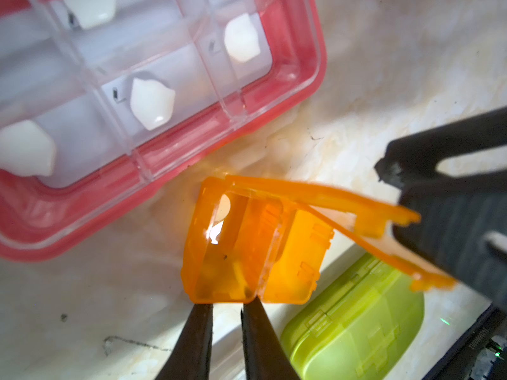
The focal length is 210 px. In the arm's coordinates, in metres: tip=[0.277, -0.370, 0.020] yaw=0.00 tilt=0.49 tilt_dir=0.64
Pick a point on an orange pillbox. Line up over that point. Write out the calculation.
Orange pillbox: at (248, 256)
Where the gripper would land: (218, 294)
Offset right in the picture ≈ 0.008 m
Offset up in the picture ≈ 0.024 m
Picture right, in the arm's axes = (cos(yaw), sin(yaw)) = (cos(0.00), sin(0.00)) = (1.000, 0.000)
Picture up, in the arm's axes = (-sin(yaw), cos(yaw)) = (0.000, 1.000)
Move = offset right × picture right + offset up × picture up = 0.008 × (1.000, 0.000) + 0.024 × (0.000, 1.000) = (0.008, 0.024) m
New position = tip + move = (0.277, -0.370) + (0.008, 0.024) = (0.285, -0.346) m
Distance to move = √(0.008² + 0.024²) = 0.025 m
Already lined up (within 0.02 m)? 0.025 ≥ 0.02, so no
